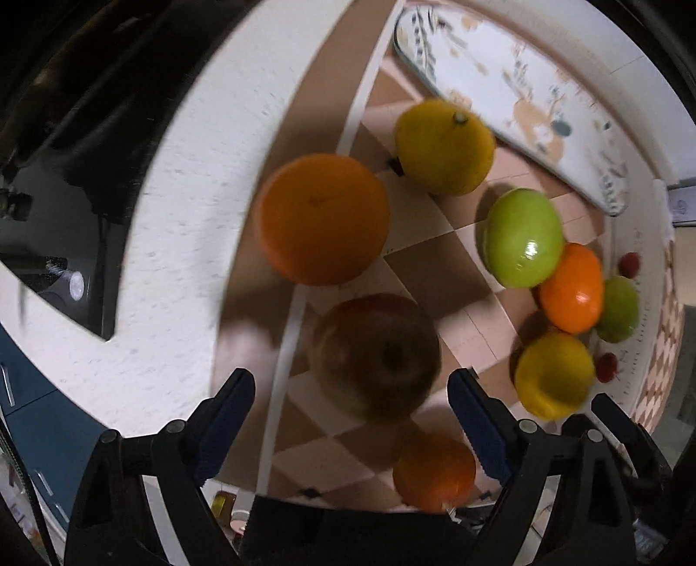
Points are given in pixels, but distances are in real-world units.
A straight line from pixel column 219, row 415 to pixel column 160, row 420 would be 12.3 cm long.
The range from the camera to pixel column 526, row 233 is 11.4 cm.
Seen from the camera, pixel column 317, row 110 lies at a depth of 14.1 cm.
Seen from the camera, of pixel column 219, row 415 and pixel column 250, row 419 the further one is pixel column 250, row 419.
